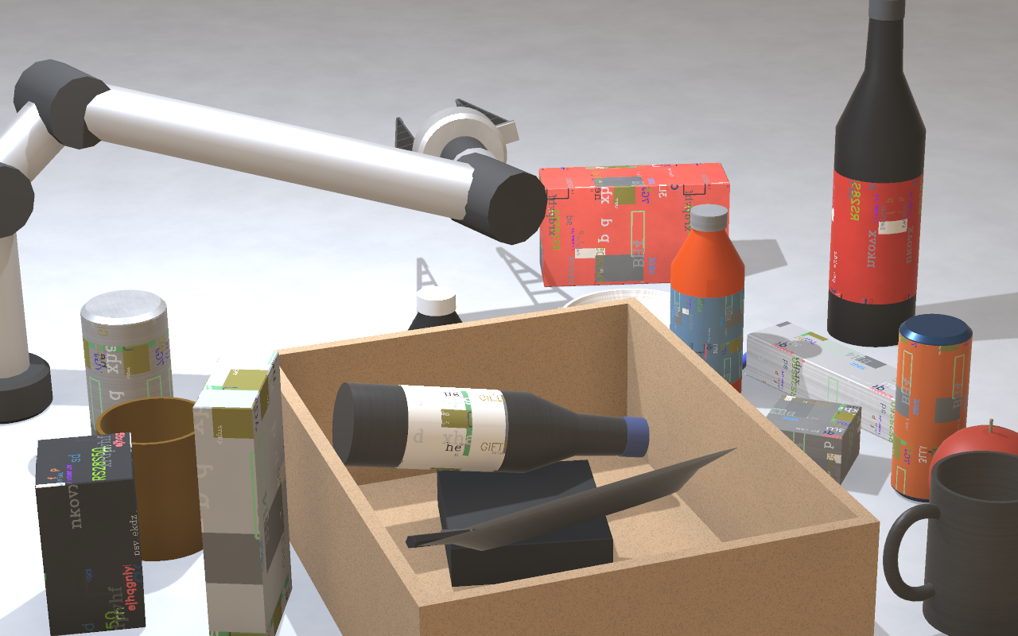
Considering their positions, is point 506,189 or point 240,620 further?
point 506,189

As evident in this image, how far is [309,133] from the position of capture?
1807 mm

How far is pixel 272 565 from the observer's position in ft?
4.96

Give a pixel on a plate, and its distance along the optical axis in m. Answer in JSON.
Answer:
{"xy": [580, 506], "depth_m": 1.423}

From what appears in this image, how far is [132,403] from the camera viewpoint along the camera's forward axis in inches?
65.41

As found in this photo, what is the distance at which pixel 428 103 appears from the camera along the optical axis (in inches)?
104.26

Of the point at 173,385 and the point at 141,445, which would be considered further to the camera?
the point at 173,385

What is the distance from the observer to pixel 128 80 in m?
2.75

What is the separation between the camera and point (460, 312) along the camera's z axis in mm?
2056

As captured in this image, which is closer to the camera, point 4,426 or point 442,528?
point 442,528

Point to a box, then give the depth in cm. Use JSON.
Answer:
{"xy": [821, 431], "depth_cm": 171.9}

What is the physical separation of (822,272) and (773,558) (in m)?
0.77

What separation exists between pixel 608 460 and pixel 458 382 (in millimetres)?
136

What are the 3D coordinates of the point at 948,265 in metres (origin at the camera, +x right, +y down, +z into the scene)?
(0.414, -0.049, 2.146)

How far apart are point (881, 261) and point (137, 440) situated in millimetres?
662

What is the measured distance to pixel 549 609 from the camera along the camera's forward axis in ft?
4.44

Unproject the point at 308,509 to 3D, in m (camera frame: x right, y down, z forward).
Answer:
(-0.138, 0.133, 1.576)

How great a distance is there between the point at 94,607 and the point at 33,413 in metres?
0.36

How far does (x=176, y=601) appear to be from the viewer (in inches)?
62.02
